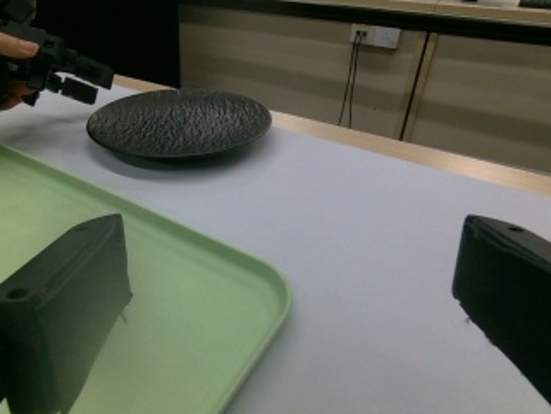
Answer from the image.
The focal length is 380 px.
- The surface at (195, 180) or the surface at (266, 152), which one's closer?
- It's the surface at (195, 180).
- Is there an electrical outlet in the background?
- Yes, there is an outlet in the background.
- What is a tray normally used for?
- Carrying or holding items
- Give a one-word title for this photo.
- Tabletop
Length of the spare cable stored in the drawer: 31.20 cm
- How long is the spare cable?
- The spare cable is 31.20 cm long.
- How far off is the surface at (123, 354) from whoever took this picture? I need it in millimeters.
- About 199mm.
